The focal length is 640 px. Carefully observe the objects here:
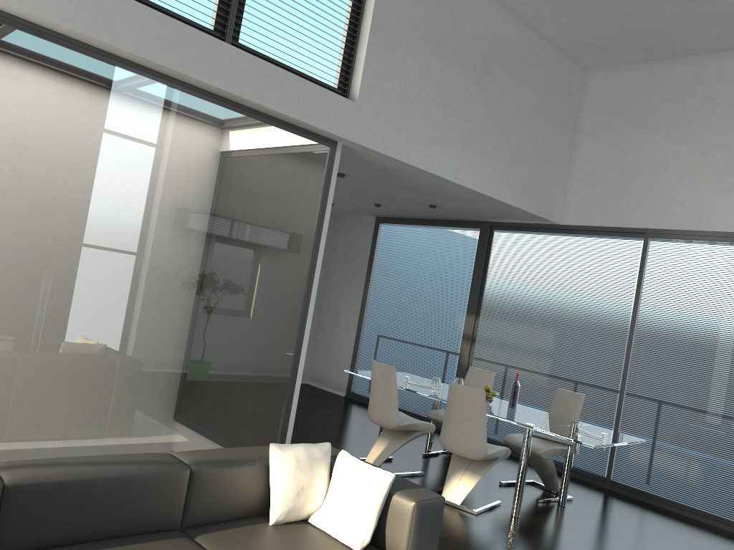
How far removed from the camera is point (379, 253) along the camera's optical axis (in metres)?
9.26

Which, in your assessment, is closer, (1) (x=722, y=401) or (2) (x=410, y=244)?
(1) (x=722, y=401)

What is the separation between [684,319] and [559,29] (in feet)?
10.3

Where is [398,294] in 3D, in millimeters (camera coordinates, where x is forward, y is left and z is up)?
(8876, -445, -275)

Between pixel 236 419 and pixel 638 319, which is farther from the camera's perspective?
pixel 638 319

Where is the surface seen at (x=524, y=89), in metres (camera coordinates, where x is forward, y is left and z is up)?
(6.52, -1.61, 1.91)

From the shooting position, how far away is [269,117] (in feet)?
15.1

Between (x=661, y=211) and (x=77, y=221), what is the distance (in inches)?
215

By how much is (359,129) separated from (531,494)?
3583 millimetres

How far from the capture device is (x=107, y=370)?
3.96 metres

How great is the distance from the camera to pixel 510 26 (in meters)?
6.26

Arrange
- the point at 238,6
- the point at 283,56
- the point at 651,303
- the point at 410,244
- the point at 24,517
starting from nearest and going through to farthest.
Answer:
the point at 24,517 → the point at 238,6 → the point at 283,56 → the point at 651,303 → the point at 410,244

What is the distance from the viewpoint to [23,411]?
3.64 meters

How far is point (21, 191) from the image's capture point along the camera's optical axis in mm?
3524

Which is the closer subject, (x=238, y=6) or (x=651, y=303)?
(x=238, y=6)

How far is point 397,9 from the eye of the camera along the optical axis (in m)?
5.17

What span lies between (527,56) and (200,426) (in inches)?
189

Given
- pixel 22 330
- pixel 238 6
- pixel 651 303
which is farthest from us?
pixel 651 303

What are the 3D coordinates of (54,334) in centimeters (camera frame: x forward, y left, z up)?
(372, 183, -35)

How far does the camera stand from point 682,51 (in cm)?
643

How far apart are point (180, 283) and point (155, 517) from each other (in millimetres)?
1849

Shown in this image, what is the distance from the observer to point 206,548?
8.77ft

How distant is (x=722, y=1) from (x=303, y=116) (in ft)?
12.3
